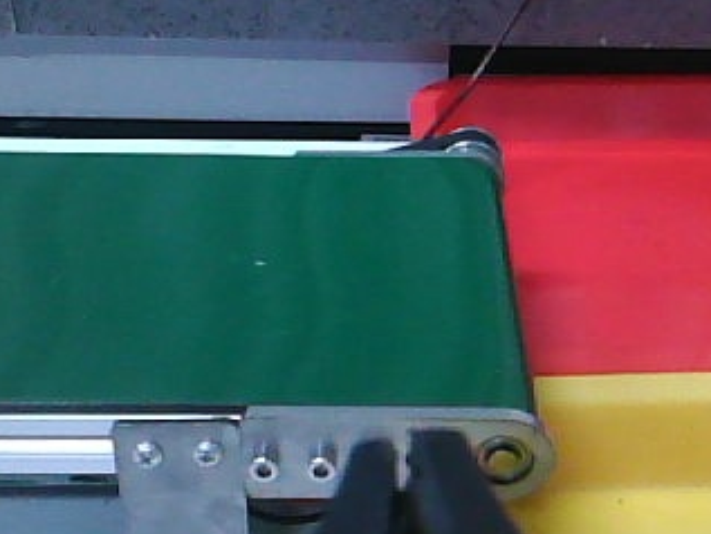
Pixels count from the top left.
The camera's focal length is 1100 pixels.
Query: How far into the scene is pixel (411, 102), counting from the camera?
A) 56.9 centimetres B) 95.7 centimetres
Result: A)
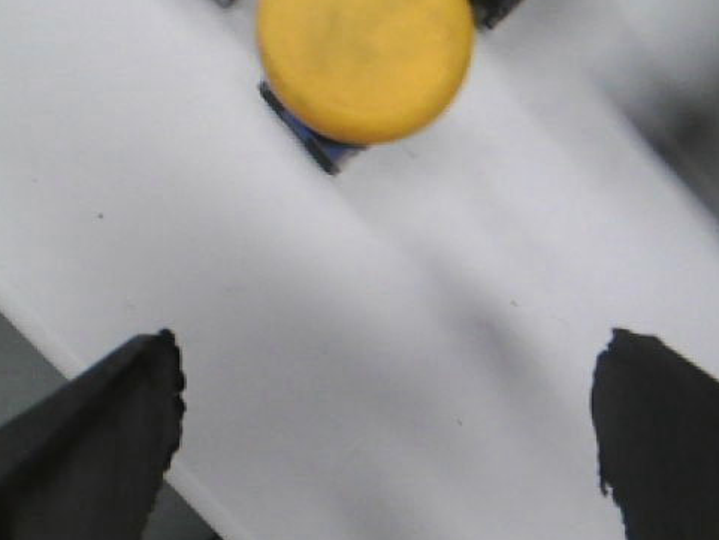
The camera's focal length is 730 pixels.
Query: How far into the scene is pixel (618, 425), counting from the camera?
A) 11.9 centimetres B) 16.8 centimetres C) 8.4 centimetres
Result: A)
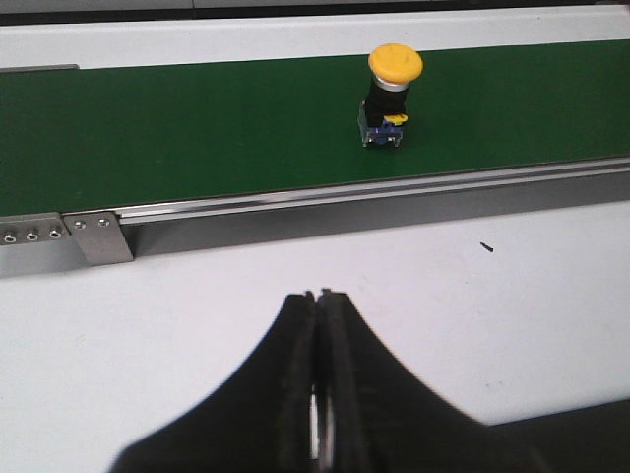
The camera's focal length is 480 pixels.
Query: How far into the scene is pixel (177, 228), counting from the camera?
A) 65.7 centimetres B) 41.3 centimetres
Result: B)
